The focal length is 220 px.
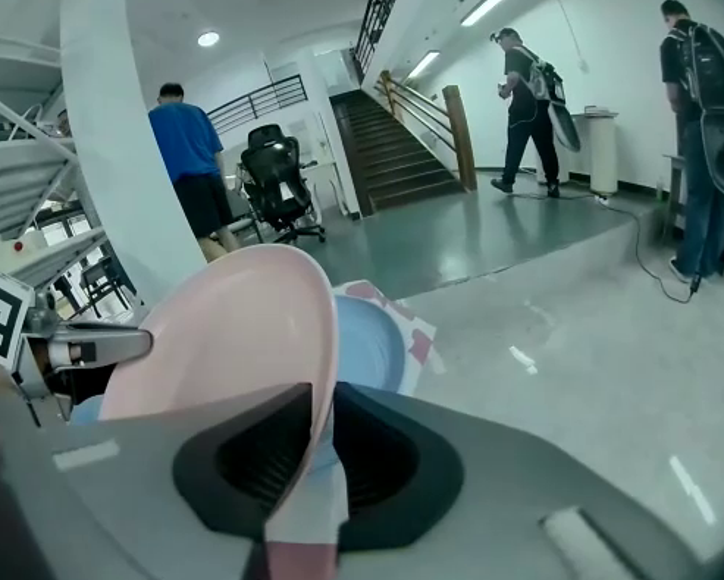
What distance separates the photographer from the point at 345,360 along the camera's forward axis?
252mm

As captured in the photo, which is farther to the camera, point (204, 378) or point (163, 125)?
point (163, 125)

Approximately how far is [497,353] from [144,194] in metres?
1.381

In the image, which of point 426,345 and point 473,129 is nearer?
point 426,345

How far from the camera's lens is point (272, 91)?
420.2 cm

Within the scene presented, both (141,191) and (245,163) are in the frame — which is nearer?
(141,191)

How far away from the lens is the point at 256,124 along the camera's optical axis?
4.427 metres

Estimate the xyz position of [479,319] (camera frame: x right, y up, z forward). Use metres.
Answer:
(0.454, -0.116, 0.823)

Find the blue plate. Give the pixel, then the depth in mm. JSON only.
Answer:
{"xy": [370, 342], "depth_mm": 257}

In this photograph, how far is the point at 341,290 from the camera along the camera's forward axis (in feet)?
1.299

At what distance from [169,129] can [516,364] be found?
2.026 metres

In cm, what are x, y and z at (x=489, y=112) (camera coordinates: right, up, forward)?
(219.8, 280.2, 277.3)

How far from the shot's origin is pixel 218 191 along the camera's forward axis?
114.8 centimetres

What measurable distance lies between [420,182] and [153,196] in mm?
2780

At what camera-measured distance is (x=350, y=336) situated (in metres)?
0.273

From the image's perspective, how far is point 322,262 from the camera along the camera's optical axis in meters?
1.646

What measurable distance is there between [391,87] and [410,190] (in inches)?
101.40

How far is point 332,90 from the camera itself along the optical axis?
15.330 ft
